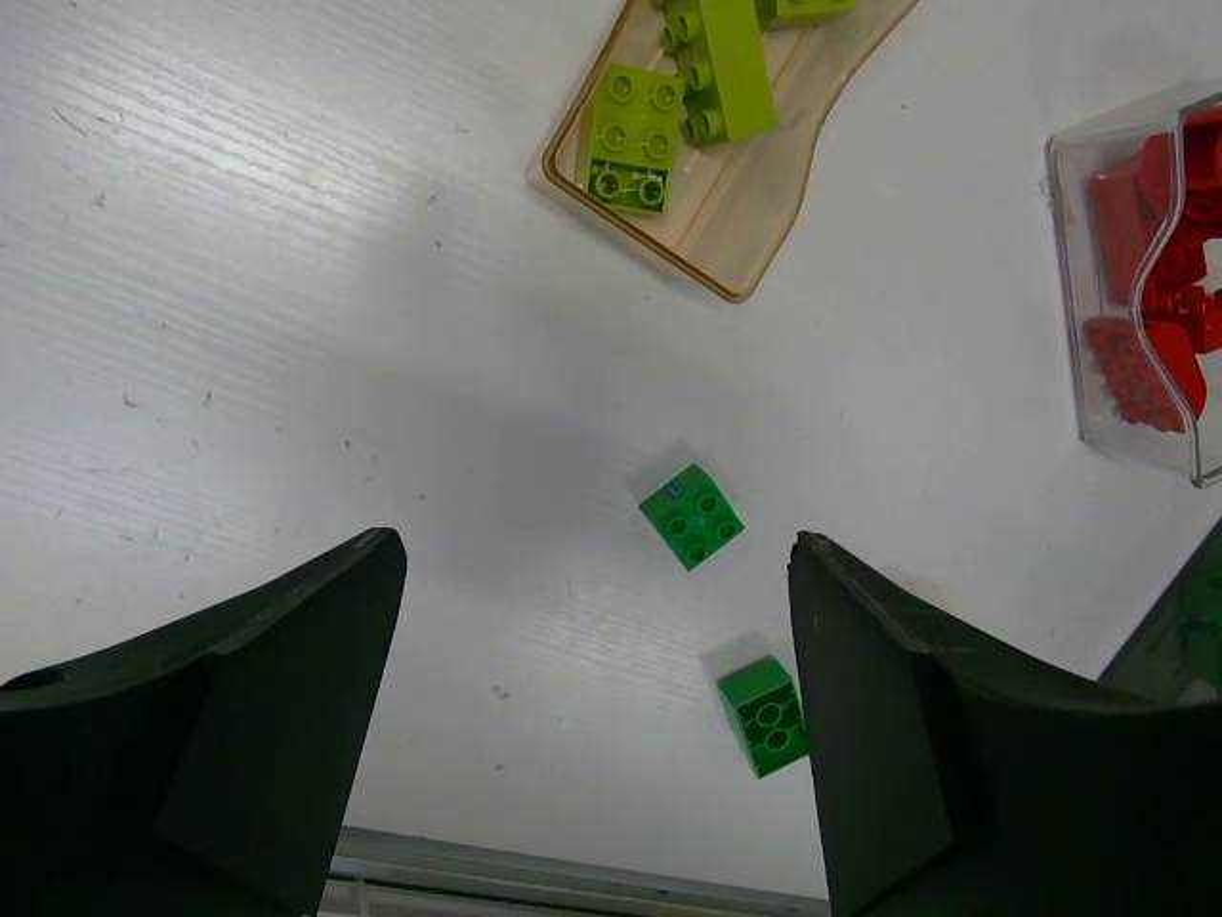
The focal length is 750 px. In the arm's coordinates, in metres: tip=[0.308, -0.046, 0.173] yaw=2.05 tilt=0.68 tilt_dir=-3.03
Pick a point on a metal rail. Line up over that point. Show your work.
Metal rail: pixel (575, 885)
Going straight down, the gripper lands at: (486, 406)
Offset right in the picture ≈ 0.036 m
Offset up in the picture ≈ -0.251 m
Picture right, in the arm's axes = (cos(yaw), sin(yaw)) = (cos(2.05), sin(2.05)) = (-0.461, 0.887)
Picture up, in the arm's axes = (-sin(yaw), cos(yaw)) = (-0.887, -0.461)
Move = offset right × picture right + offset up × picture up = 0.036 × (-0.461, 0.887) + (-0.251) × (-0.887, -0.461) = (0.206, 0.148) m
Target = tip + move = (0.308, -0.046) + (0.206, 0.148) = (0.514, 0.102) m
Distance to move = √(0.206² + 0.148²) = 0.254 m
Lined up already (within 0.02 m)? 0.254 ≥ 0.02, so no
